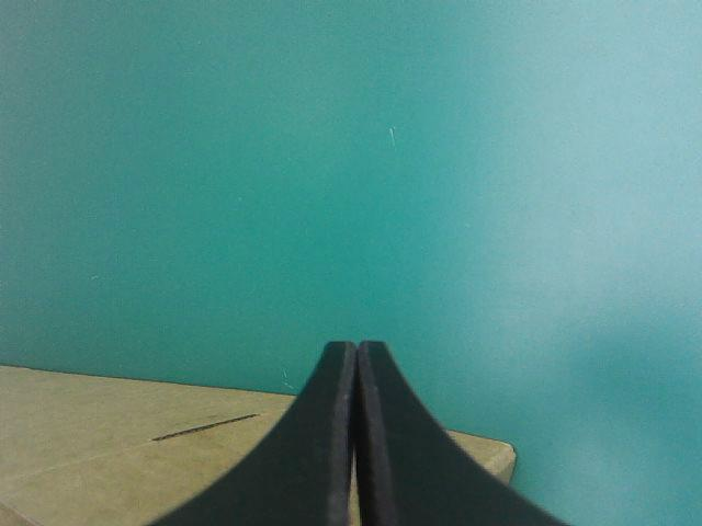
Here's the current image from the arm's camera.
Q: Find which of the surface at 169,123 and the surface at 328,419 lies farther from the camera.
A: the surface at 169,123
Q: Need to know if the surface at 437,444 is further from the camera than the surface at 91,55. (yes/no)
A: no
Q: I need the actual distance from the surface at 169,123 to the surface at 328,419, not the on-screen one. I need it in millimetres.
A: 361 mm
